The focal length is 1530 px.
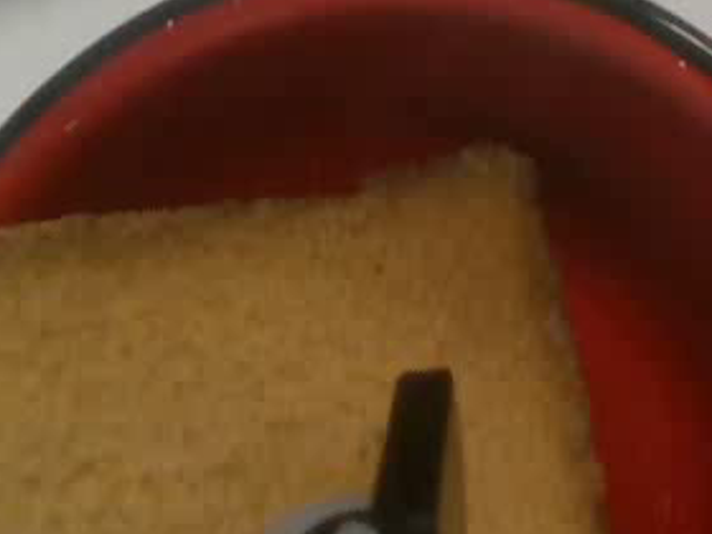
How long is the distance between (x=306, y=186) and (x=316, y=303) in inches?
0.82

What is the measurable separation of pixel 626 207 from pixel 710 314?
0.067 feet

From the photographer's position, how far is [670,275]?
23.2 cm

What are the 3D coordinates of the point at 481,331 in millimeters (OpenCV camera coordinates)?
(18, 10, 225)

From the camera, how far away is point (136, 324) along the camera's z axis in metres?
0.218

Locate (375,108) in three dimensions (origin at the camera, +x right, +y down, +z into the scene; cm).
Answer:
(0.3, -2.3, 22.4)

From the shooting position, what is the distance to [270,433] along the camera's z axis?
0.218 metres

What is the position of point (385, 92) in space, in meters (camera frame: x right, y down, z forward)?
(0.004, -0.025, 0.222)

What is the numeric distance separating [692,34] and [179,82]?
7.4 centimetres

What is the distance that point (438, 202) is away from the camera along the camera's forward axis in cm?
22.8

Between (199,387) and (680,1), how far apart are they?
0.337 ft

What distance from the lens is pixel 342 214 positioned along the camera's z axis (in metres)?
0.226

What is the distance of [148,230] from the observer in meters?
0.221

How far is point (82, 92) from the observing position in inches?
8.76

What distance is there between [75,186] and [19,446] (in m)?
0.038

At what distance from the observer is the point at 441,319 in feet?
0.734

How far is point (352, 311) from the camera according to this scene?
222 mm

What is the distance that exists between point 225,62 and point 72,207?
0.032 m
